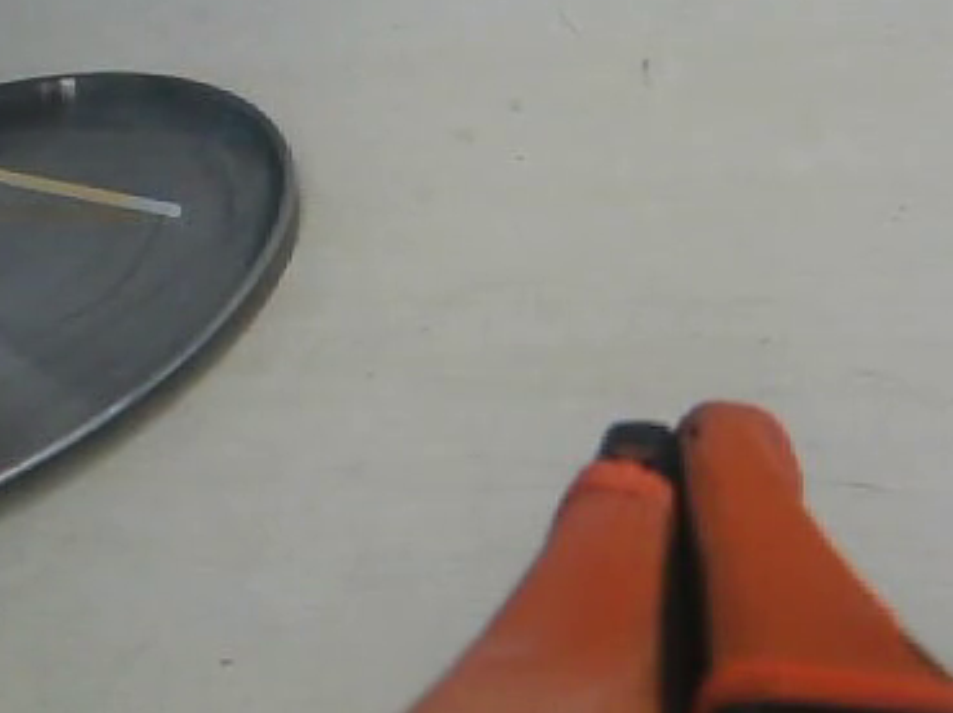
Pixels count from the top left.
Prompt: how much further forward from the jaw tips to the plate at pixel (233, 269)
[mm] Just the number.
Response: 298

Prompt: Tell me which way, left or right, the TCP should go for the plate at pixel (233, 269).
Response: left

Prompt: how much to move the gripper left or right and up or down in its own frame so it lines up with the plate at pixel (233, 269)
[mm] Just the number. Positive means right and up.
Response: -147, -110

